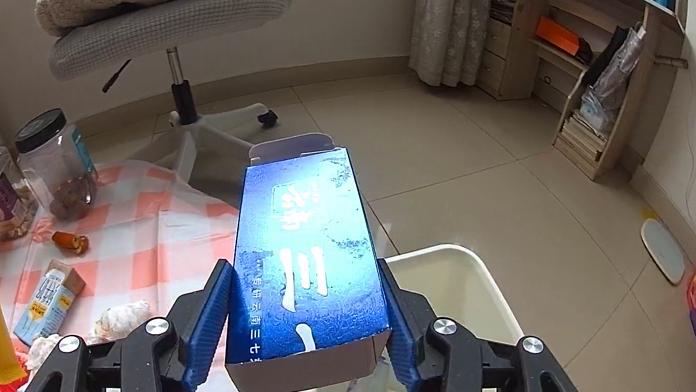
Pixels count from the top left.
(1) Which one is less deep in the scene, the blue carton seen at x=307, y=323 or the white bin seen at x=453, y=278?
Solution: blue carton
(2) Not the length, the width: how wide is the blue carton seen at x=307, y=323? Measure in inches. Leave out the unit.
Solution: 2
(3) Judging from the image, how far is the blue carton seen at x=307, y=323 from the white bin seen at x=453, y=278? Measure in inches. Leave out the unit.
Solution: 13
